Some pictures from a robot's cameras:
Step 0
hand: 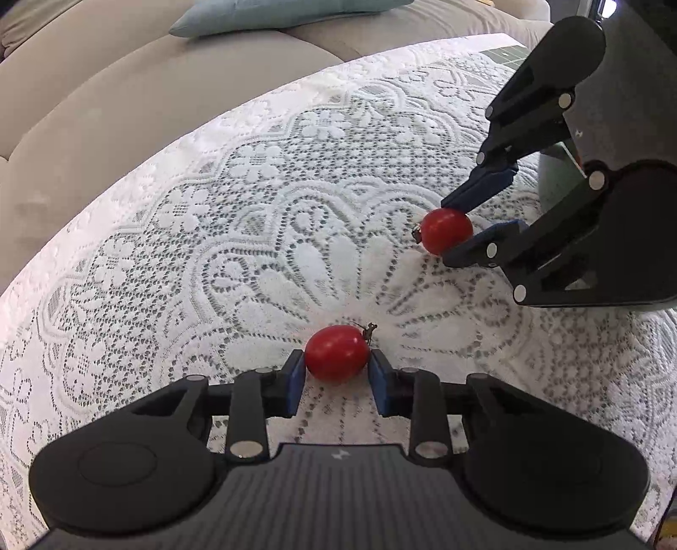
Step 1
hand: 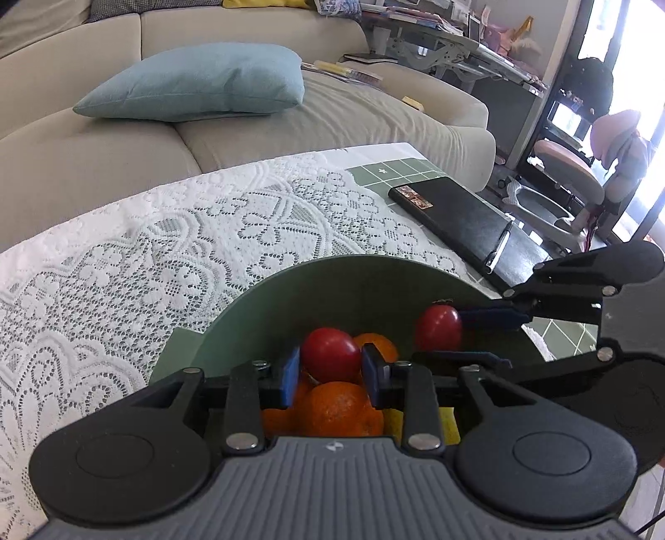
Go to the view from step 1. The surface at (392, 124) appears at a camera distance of 65 cm.
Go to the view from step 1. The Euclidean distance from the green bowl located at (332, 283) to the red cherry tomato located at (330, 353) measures 5 cm.
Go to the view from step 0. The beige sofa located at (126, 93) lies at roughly 35 cm from the camera.
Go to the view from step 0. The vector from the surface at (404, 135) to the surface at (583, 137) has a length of 20 cm.
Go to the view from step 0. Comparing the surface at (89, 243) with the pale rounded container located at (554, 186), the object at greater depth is the surface at (89, 243).
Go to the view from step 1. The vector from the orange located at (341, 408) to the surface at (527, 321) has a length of 11 cm.
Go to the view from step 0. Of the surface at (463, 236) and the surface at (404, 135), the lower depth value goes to the surface at (463, 236).
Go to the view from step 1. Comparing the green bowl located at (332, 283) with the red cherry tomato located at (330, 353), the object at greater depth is the green bowl.
